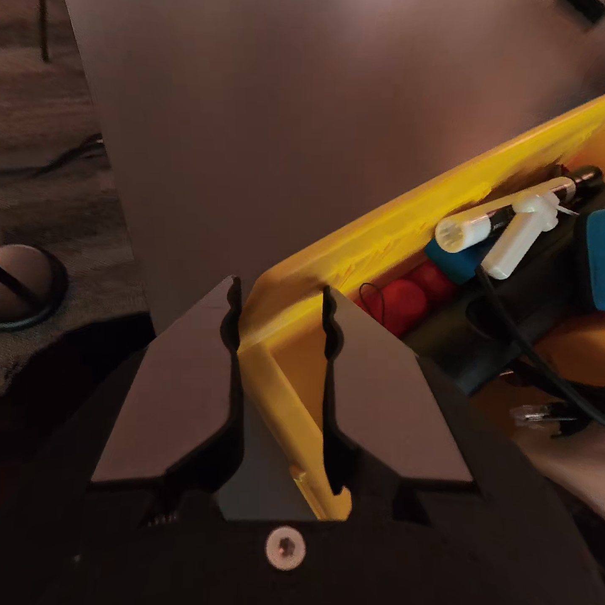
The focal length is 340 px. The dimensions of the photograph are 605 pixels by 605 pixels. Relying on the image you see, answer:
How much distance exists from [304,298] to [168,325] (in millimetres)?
93

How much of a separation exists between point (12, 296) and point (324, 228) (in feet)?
3.15

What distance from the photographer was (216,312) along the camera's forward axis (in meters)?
0.11

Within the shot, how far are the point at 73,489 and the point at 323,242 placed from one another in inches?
3.98

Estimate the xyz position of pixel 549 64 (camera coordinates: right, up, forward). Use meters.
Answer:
(0.253, 0.245, 0.377)

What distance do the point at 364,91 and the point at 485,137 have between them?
114 millimetres

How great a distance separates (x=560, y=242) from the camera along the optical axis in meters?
0.19

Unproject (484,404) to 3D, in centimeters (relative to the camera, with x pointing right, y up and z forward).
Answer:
(10.6, -6.1, 20.2)

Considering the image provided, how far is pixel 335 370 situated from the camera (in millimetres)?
89

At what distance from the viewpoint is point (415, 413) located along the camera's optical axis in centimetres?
7.7

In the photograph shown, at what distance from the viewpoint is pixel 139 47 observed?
262 mm

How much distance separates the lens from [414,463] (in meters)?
0.07

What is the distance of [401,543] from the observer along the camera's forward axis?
50 millimetres

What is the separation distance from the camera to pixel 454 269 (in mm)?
190

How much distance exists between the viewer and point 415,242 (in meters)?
0.18

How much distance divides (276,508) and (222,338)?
0.411 feet

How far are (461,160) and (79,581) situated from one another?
0.34m

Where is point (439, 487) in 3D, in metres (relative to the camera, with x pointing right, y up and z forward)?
(0.025, -0.034, 0.062)
